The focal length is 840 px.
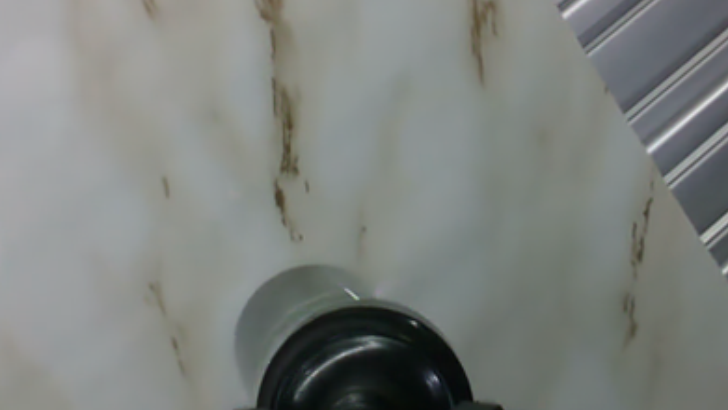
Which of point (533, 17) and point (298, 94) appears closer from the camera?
point (298, 94)

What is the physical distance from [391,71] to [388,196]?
53mm

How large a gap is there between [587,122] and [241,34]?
0.162m

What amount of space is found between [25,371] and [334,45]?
0.177 metres

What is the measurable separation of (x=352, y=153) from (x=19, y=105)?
130 millimetres

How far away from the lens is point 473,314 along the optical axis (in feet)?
1.255

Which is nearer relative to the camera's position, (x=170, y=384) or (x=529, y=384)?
(x=170, y=384)

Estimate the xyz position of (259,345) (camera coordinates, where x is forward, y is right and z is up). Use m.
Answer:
(0.348, -0.043, -0.058)

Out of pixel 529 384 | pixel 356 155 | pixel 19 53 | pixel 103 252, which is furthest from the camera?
pixel 529 384

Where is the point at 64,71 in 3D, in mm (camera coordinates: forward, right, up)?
(316, -112, 50)

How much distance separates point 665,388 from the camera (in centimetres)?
42.0

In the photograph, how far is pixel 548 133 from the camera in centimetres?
37.8

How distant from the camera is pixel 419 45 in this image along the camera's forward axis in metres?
0.354

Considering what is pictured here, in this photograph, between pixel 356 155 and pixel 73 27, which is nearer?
pixel 73 27

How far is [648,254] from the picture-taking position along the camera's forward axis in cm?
40.4

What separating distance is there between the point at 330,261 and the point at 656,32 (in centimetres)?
18.5

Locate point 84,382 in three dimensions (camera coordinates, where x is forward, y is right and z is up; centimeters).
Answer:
(33.9, -11.1, -7.0)

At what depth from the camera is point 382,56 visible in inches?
13.80

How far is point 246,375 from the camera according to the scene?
35.4 centimetres

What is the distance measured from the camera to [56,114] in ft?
1.045

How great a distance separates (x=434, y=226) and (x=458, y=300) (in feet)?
0.121

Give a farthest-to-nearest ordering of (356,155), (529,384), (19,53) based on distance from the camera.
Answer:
(529,384) > (356,155) > (19,53)

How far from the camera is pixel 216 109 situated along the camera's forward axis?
335mm
